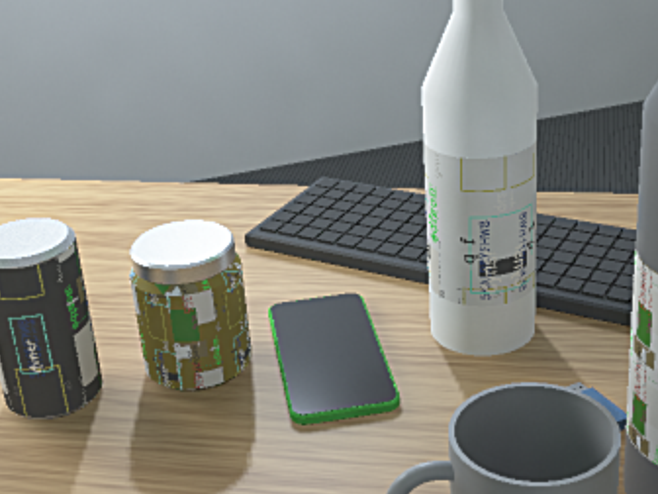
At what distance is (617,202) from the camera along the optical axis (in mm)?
991

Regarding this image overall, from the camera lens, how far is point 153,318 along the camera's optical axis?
74.9 cm

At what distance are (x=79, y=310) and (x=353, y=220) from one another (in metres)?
0.293

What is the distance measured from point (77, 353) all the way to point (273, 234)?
9.91 inches

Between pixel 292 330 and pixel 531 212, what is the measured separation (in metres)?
0.195

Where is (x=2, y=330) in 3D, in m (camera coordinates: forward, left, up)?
(0.726, 0.209, -0.053)

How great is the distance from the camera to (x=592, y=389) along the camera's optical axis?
72.7 centimetres

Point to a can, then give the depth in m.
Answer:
[38,316], 0.719 m

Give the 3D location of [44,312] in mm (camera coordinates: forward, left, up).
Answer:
(720, 181, -42)

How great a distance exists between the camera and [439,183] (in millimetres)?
744

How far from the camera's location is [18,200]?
3.573ft

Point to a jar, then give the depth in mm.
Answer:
(190, 304), 739 mm

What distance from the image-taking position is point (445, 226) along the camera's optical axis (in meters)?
0.755

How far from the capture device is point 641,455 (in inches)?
24.36

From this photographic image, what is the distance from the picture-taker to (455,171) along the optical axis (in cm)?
73.1
